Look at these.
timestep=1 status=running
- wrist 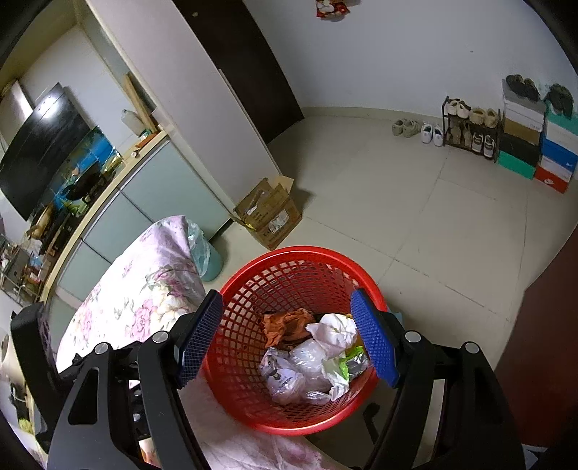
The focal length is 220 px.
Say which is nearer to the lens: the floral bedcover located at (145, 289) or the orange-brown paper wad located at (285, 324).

orange-brown paper wad

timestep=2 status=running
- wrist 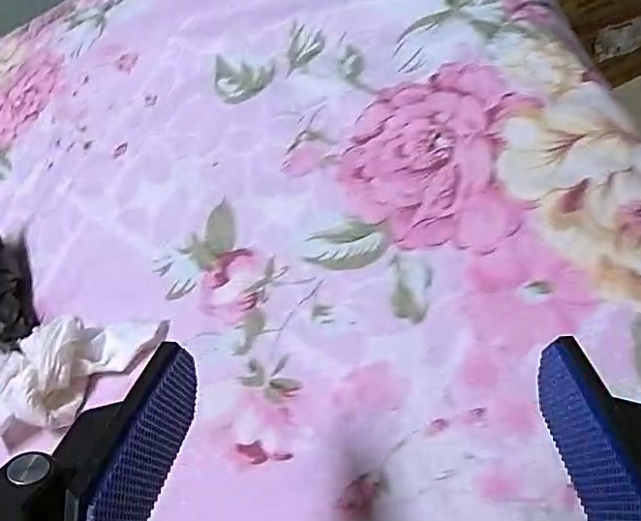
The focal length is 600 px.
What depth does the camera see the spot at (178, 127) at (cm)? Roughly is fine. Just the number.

28

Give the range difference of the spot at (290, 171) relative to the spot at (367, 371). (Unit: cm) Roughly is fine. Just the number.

5

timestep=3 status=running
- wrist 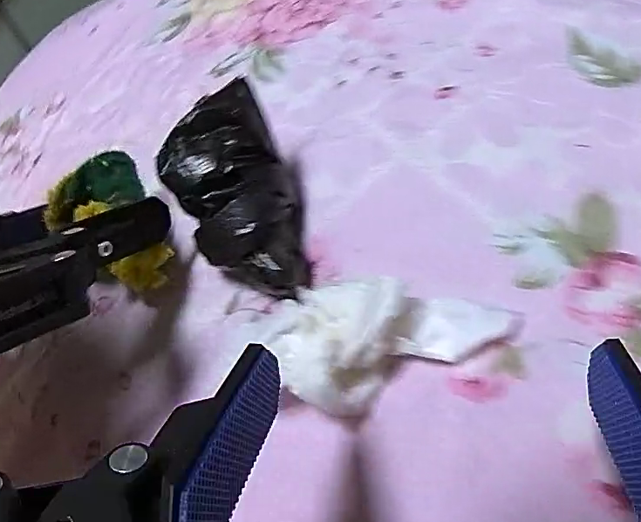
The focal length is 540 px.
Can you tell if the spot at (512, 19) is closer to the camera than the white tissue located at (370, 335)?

No

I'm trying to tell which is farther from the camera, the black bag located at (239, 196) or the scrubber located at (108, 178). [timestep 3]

scrubber

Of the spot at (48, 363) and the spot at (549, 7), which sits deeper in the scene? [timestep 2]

spot at (549, 7)

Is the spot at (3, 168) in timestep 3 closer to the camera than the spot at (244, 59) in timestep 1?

Yes

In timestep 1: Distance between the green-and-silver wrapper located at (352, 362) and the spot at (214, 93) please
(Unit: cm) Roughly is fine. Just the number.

105

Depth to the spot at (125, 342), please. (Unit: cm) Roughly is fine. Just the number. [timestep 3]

22

